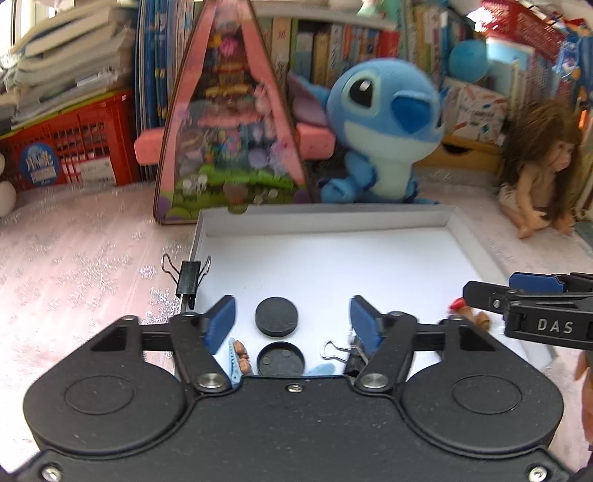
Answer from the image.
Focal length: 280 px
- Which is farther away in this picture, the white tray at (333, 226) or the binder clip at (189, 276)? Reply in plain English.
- When the white tray at (333, 226) and the binder clip at (189, 276) are compared by camera distance, the farther is the white tray.
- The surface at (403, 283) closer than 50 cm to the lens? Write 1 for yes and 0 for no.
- 1
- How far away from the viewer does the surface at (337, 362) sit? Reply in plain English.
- The distance between the camera and the surface at (337, 362) comes out to 18.3 cm.
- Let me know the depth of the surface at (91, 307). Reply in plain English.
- Looking through the camera, the surface at (91, 307) is about 19.1 cm away.
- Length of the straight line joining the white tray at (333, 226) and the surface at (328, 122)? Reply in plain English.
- Measured point to point, the white tray at (333, 226) and the surface at (328, 122) are 12.0 cm apart.
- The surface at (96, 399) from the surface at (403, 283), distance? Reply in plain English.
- Between the surface at (96, 399) and the surface at (403, 283), the distance is 25.3 cm.
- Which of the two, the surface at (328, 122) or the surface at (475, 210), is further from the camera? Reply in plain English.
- Ranking the surface at (328, 122) and the surface at (475, 210) by depth, the farther comes out as the surface at (475, 210).
